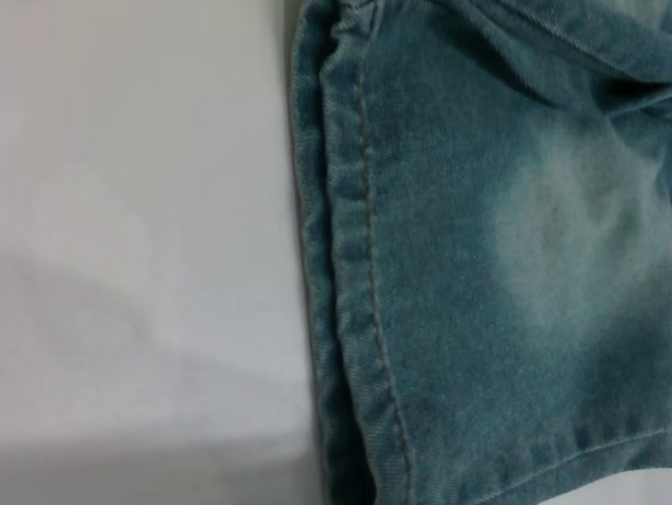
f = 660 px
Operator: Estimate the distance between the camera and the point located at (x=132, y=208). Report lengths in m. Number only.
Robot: 0.149
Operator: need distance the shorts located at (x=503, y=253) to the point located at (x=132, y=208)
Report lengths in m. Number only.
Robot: 0.149
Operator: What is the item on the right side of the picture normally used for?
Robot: It is normally worn as clothing.
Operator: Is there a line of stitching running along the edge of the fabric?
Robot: Yes, a line of stitching runs along the edge of the fabric.
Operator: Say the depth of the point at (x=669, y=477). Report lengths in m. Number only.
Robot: 0.386
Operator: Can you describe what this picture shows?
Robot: A faded blue denim garment with stitched edges lies on a plain, pale surface.
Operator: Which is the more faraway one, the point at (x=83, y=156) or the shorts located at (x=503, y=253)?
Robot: shorts located at (x=503, y=253)
